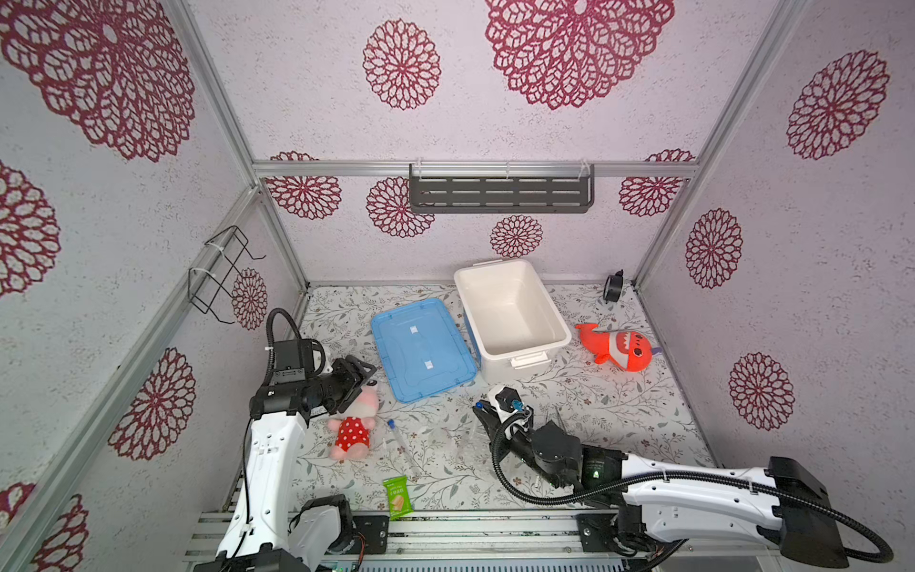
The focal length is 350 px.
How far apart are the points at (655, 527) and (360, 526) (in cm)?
57.6
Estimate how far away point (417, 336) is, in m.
1.09
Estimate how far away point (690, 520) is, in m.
0.57
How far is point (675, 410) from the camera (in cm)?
94.2
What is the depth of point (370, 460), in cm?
85.8
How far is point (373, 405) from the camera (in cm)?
87.5
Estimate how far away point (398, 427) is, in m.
0.91
